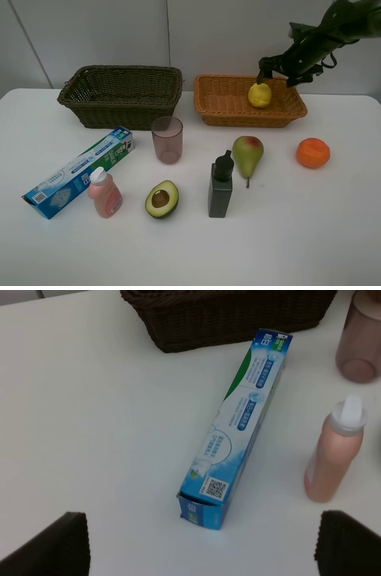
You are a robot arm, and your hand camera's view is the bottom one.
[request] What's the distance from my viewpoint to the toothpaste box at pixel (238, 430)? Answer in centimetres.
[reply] around 34.8 cm
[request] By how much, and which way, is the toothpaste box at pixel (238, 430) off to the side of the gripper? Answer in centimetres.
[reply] right: 4.0 cm
